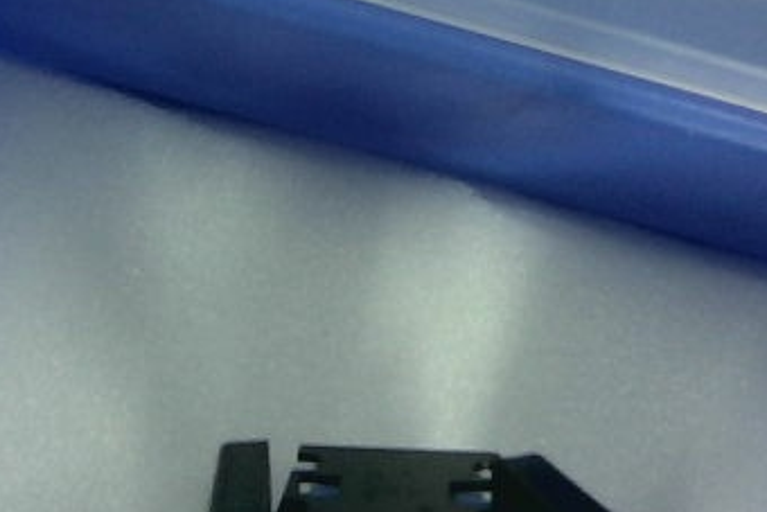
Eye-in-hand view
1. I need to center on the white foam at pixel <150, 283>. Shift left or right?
left
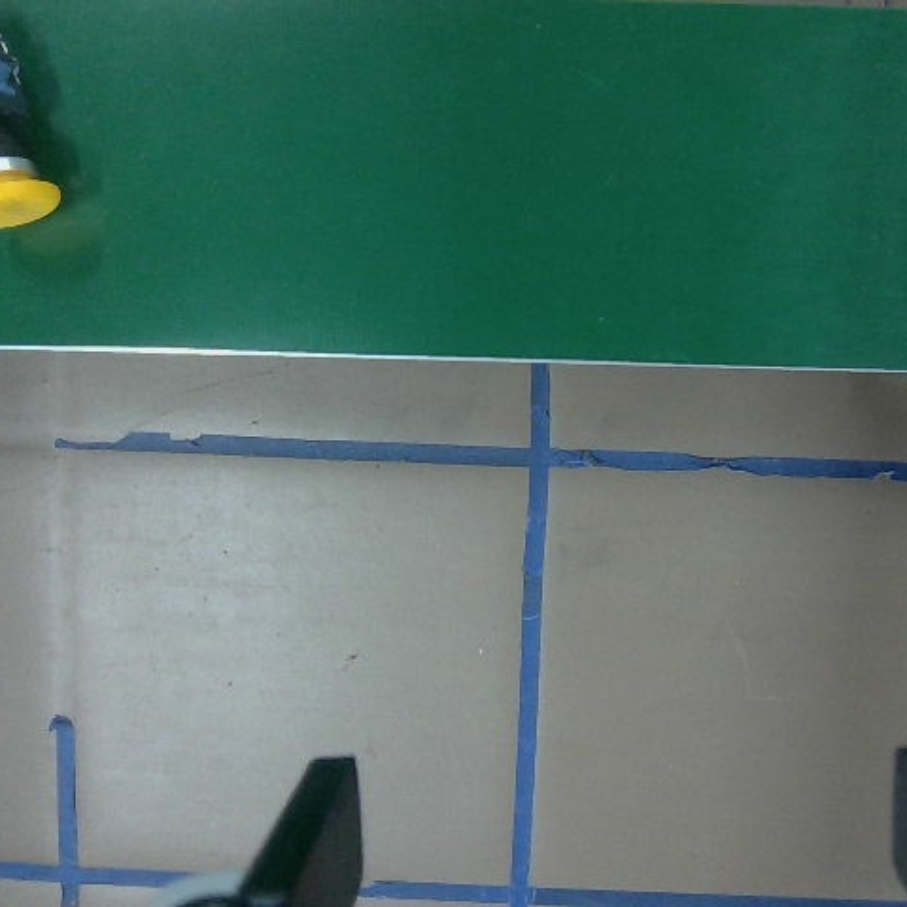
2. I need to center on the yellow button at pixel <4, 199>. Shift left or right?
left
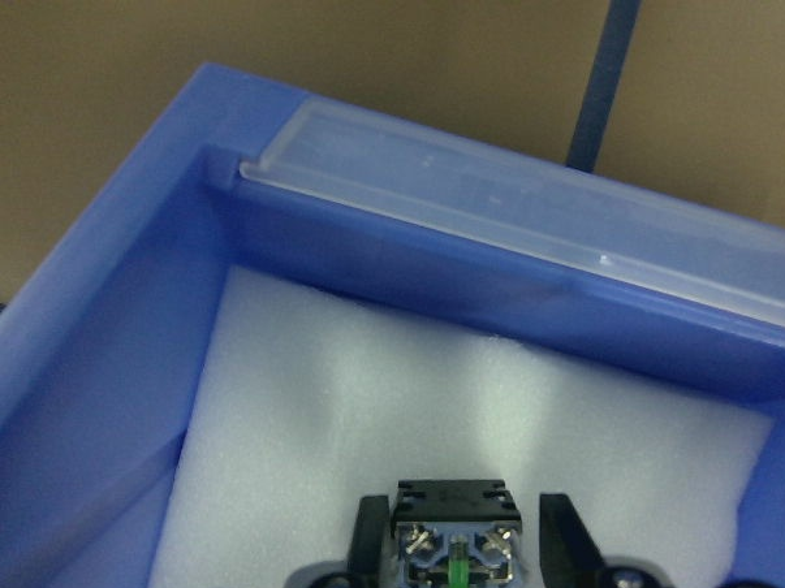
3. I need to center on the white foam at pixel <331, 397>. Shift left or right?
left
